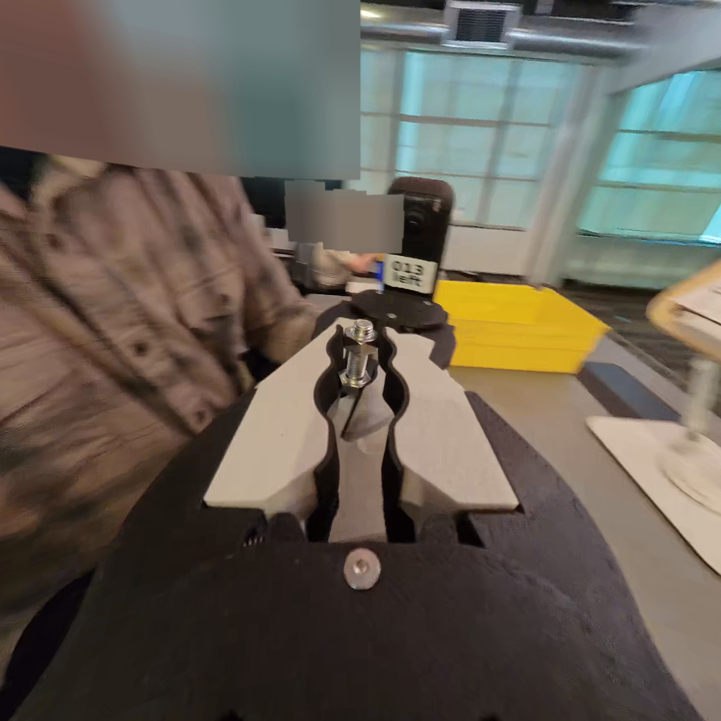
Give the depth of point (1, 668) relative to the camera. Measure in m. 0.223
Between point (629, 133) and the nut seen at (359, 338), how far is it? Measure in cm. 633.7
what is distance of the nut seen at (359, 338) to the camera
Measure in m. 0.139
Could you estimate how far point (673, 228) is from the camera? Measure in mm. 4776
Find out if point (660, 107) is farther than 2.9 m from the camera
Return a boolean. true
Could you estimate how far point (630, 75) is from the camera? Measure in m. 3.474
